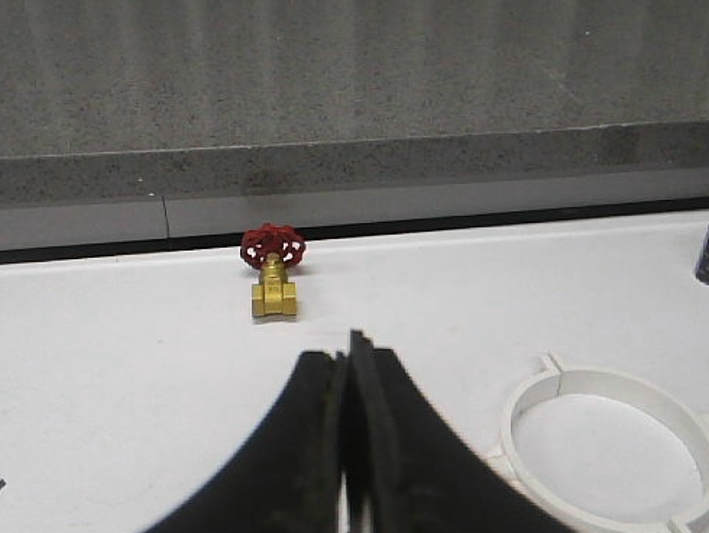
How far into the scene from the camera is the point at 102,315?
538 mm

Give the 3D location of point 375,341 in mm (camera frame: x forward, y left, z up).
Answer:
(515, -15, -54)

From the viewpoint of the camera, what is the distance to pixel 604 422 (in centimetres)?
45.6

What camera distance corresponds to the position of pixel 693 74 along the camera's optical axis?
26.73 inches

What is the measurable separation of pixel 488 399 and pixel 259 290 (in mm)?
183

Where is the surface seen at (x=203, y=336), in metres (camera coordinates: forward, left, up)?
(0.518, 0.110, -0.051)

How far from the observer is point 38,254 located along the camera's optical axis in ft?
1.967

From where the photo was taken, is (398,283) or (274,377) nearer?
(274,377)

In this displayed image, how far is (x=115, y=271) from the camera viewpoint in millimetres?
582

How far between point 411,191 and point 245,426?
263 mm

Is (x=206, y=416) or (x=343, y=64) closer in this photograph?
(x=206, y=416)

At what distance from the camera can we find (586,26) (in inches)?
31.89

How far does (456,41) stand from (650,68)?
20.1 cm

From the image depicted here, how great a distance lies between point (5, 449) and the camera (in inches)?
17.07

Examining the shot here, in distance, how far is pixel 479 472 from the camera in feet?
0.269

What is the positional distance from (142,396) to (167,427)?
0.035 meters

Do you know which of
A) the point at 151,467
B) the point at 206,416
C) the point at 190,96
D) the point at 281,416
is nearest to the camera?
the point at 281,416

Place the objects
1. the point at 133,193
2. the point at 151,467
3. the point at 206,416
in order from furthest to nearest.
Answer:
the point at 133,193 → the point at 206,416 → the point at 151,467

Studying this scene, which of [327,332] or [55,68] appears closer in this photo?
[327,332]

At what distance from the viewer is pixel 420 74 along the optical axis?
688 millimetres

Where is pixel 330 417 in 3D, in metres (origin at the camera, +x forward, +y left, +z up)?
(0.098, 0.003, -0.020)

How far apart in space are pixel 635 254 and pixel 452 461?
567mm

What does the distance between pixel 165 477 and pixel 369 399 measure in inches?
13.79
